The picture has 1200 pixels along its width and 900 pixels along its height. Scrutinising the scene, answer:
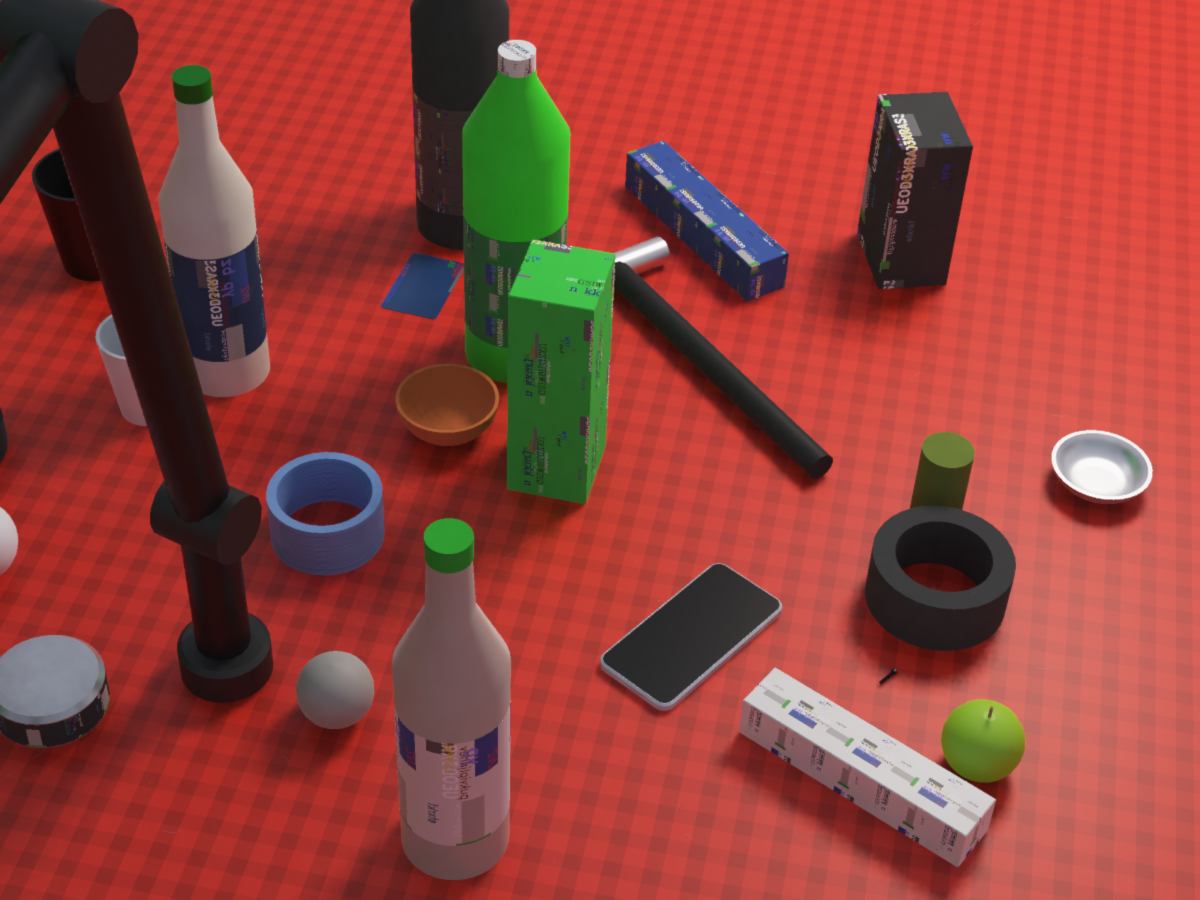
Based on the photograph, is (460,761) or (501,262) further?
(501,262)

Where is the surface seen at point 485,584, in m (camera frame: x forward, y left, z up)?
(1.600, 0.091, -0.106)

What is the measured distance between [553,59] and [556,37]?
44 mm

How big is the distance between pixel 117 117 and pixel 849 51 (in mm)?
1219

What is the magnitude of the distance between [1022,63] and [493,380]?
0.77 m

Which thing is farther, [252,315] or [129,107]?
[129,107]

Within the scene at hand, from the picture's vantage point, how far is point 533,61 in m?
1.59

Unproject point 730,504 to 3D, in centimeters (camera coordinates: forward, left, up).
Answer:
(167.5, -10.8, -4.5)

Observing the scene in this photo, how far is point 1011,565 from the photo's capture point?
5.148ft

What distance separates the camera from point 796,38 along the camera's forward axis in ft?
7.24

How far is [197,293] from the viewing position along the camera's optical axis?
167.2 centimetres

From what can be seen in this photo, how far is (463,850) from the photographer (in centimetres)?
137.4

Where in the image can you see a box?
(867, 766)

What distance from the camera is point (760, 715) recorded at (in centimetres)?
147.1

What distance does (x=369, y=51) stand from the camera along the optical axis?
7.074 feet

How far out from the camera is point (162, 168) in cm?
198.9

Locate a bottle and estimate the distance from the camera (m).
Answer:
[508, 197], 1.639 m

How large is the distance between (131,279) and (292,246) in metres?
0.71

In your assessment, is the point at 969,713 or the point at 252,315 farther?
the point at 252,315
